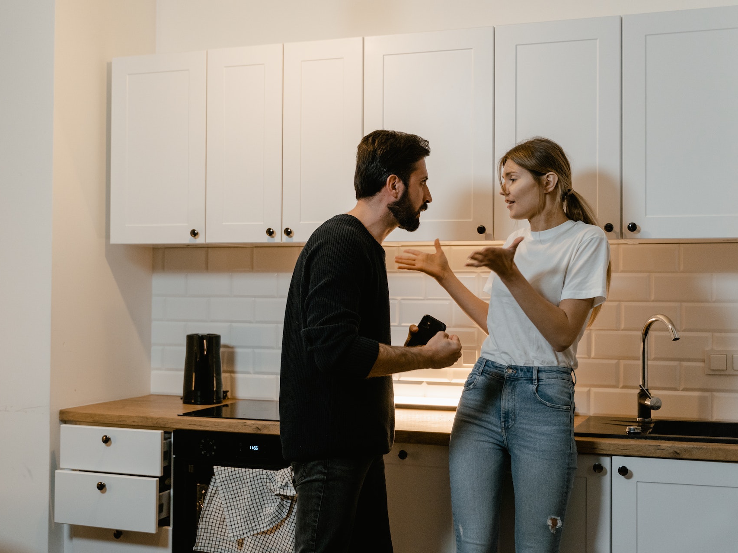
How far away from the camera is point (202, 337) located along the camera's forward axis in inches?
113

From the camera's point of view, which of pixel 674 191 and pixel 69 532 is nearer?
pixel 674 191

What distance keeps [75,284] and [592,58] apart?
6.84 ft

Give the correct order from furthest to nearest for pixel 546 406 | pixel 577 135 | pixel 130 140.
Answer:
pixel 130 140 → pixel 577 135 → pixel 546 406

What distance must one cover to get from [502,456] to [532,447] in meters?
0.12

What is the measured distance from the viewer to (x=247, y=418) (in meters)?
2.47

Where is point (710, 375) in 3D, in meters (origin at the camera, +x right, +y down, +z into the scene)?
(1.24, 0.36, 2.51)

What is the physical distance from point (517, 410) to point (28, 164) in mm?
2017

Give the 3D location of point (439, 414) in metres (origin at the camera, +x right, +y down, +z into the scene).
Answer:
(0.27, 0.52, 2.61)

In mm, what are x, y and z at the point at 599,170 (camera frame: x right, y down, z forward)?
(766, -354, 2293)

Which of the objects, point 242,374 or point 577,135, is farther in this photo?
point 242,374

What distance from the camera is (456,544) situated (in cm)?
204

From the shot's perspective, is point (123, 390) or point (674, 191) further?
point (123, 390)

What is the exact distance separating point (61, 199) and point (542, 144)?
1.80 metres

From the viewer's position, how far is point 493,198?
7.83ft

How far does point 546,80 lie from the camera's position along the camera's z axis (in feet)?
7.68

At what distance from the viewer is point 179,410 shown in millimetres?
2692

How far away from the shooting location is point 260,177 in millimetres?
2653

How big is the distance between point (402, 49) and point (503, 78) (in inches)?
15.1

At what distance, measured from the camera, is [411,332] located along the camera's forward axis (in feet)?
6.83

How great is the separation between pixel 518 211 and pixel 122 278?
5.83 ft

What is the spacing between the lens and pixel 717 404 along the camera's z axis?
8.22 ft

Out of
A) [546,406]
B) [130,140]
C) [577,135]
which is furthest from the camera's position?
[130,140]
